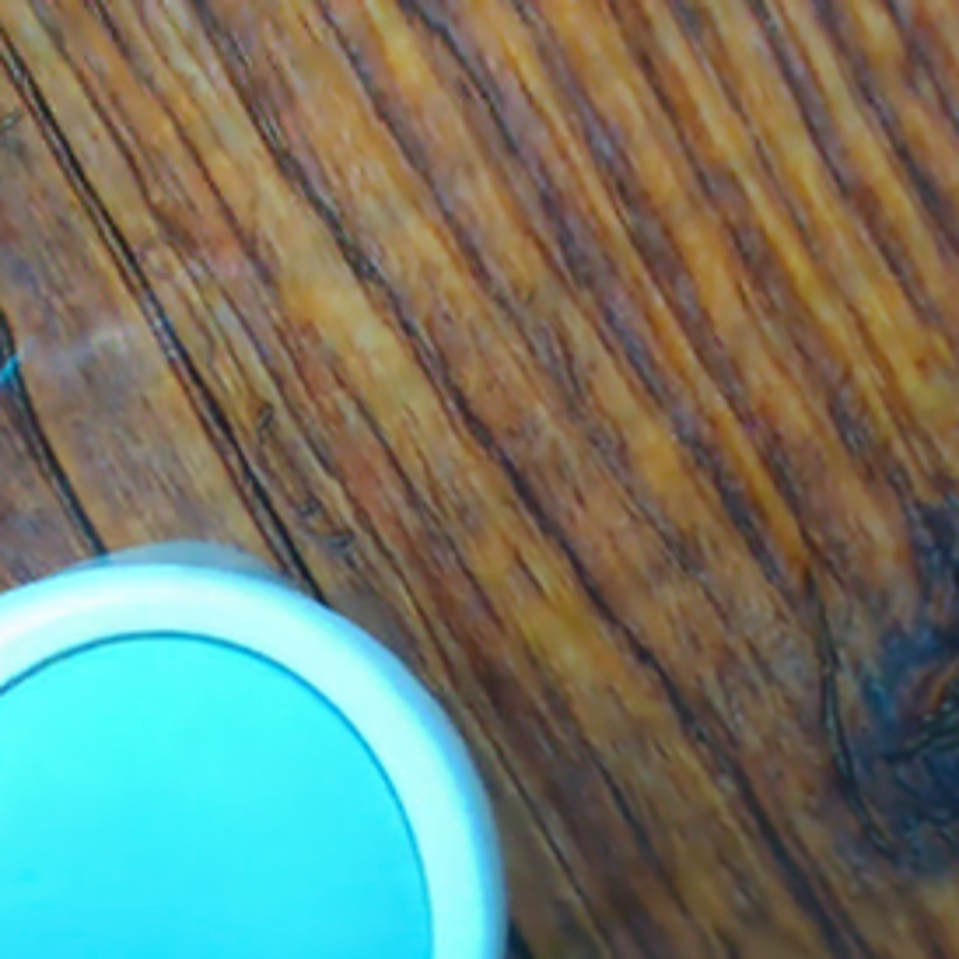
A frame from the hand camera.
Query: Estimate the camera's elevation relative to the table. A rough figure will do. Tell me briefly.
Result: The camera is 16 inches above the table.
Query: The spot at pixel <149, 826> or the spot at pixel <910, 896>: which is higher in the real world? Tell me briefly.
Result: The one that's higher is the spot at pixel <149, 826>.
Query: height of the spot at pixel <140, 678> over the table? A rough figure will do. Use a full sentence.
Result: Relative to the table, the height of the spot at pixel <140, 678> is 6 inches.
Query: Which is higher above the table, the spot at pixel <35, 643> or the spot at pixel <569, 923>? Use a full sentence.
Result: Of the spot at pixel <35, 643> and the spot at pixel <569, 923>, the spot at pixel <35, 643> is higher.
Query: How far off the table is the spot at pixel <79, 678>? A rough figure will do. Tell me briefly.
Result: The spot at pixel <79, 678> is 6 inches above the table.
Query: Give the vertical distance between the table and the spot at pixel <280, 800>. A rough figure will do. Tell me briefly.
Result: The spot at pixel <280, 800> is 6 inches above the table.
